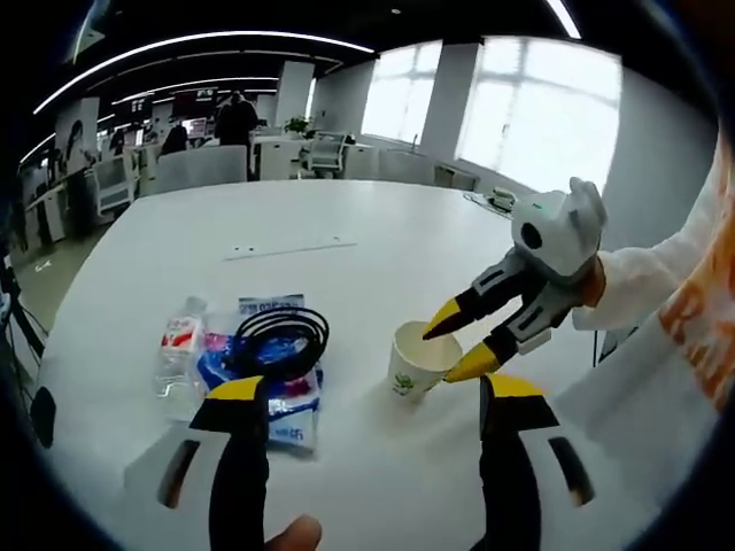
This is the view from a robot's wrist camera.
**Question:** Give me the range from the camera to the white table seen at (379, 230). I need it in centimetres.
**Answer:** It's roughly 64.3 centimeters from the lens.

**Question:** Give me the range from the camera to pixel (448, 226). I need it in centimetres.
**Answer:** It's roughly 79.2 centimeters from the lens.

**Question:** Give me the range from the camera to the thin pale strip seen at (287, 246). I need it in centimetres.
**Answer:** It's roughly 49.0 centimeters from the lens.

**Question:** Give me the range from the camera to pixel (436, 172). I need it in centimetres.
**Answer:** It's roughly 225.3 centimeters from the lens.

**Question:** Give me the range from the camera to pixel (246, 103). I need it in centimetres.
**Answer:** It's roughly 176.3 centimeters from the lens.

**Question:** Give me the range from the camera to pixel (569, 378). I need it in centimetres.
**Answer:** It's roughly 30.3 centimeters from the lens.

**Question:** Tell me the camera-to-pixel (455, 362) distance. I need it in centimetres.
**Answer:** 23.0 centimeters from the camera.

